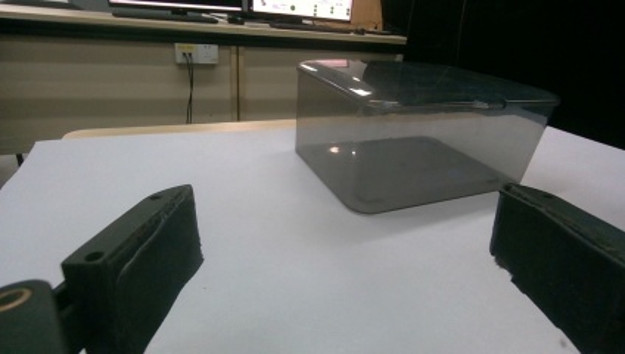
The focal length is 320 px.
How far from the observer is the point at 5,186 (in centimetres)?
27.4

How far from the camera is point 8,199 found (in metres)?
0.258

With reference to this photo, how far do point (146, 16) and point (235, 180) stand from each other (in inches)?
57.10

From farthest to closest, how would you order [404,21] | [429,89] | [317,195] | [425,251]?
[404,21] > [317,195] > [429,89] > [425,251]

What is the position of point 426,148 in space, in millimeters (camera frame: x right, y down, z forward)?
(96, -25, 270)

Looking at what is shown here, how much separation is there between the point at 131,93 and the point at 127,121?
0.406 feet

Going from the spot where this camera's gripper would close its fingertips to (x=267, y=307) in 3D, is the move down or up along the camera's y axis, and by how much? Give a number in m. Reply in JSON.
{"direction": "down", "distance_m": 0.069}

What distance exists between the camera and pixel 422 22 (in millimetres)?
1366

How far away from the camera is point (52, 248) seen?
0.705 feet

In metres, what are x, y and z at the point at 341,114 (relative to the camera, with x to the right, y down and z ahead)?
(0.024, -0.054, 0.275)

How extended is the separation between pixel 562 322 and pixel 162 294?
93mm

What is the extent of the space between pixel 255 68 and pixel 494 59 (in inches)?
41.27

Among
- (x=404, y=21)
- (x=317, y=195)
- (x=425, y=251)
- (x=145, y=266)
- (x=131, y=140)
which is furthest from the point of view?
(x=404, y=21)

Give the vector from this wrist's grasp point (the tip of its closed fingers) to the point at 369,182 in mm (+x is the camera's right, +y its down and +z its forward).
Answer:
(37, -4, 153)

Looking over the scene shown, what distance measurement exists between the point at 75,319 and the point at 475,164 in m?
0.321

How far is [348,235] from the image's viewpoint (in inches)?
10.02

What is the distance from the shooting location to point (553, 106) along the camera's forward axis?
1.024 ft

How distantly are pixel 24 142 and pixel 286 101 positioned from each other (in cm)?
110.0

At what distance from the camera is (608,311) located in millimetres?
63

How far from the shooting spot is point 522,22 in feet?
3.975

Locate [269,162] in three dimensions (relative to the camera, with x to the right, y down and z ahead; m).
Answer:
(-0.049, -0.016, 0.356)

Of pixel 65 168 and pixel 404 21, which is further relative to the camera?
pixel 404 21

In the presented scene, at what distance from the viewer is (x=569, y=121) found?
3.710 ft

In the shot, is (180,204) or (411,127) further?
(411,127)

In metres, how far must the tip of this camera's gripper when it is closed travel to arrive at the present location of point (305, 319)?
0.102

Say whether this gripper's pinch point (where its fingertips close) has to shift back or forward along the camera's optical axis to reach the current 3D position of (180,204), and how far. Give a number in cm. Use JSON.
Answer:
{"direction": "back", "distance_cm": 3.4}

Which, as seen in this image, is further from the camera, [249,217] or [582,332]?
[249,217]
